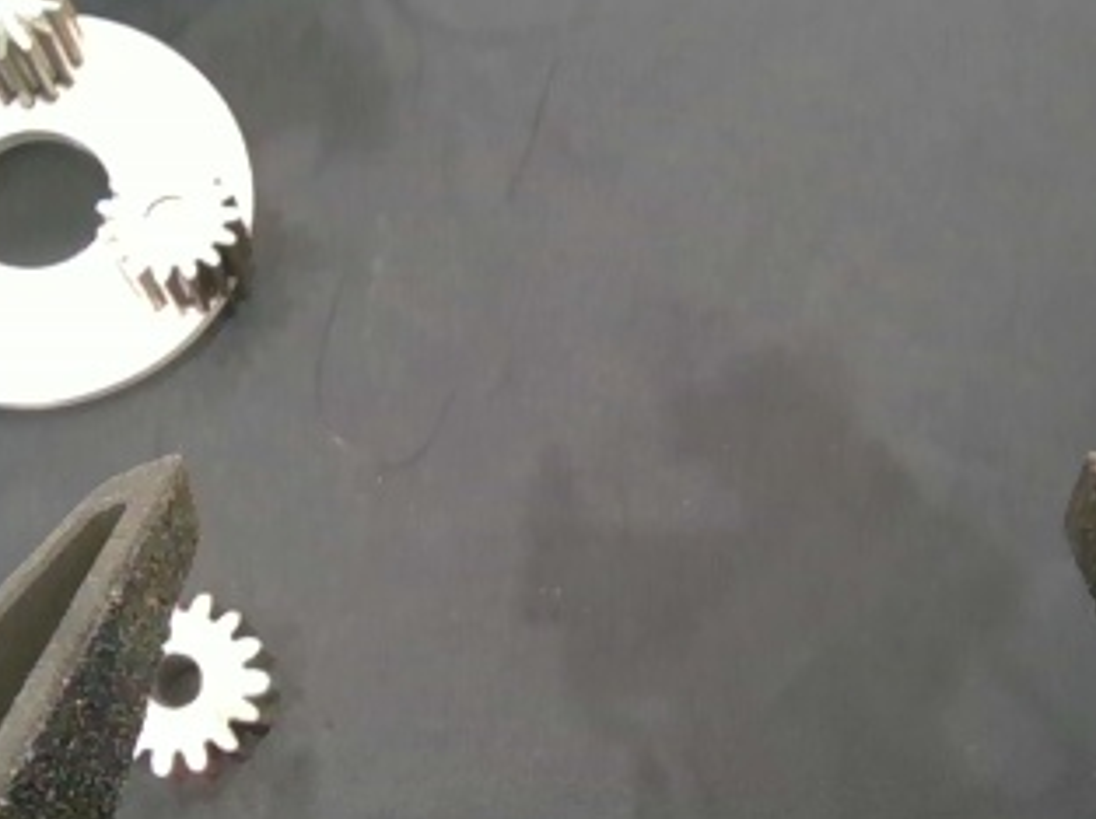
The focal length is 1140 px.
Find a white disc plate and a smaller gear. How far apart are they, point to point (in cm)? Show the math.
White disc plate: at (8, 334), depth ≈ 35.4 cm
Smaller gear: at (180, 239), depth ≈ 34.0 cm
Difference in the image plane ≈ 6.4 cm
Depth difference = 35.4 - 34.0 = 1.4 cm
Total distance = √(difference in the image plane² + depth difference²) = √(6.4² + 1.4²) = 6.6 cm
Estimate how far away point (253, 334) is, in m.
0.369
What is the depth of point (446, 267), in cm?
38.0
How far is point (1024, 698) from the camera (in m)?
0.362
